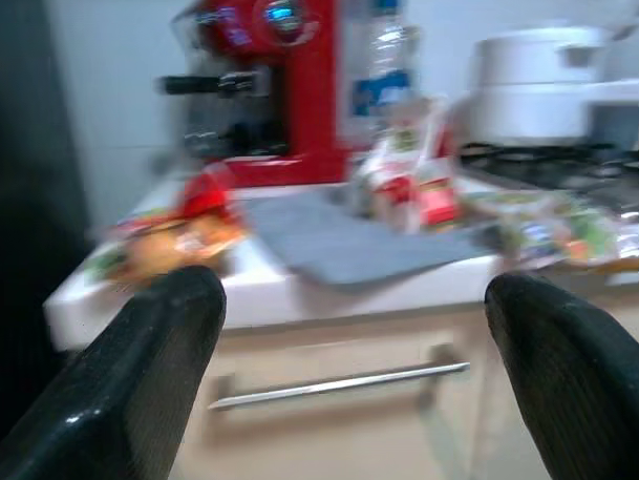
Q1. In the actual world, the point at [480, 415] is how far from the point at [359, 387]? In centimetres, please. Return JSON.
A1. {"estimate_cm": 15.2}

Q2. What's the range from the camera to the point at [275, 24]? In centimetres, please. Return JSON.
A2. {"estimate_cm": 57.9}

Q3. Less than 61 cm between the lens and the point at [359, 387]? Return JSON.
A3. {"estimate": true}

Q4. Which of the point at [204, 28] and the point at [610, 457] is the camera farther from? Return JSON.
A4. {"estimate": "point at [204, 28]"}

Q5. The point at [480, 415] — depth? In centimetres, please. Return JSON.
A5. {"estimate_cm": 44.0}

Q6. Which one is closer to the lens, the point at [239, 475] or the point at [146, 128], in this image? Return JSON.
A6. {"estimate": "point at [239, 475]"}

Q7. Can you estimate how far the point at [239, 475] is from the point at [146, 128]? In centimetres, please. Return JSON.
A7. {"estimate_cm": 66.8}

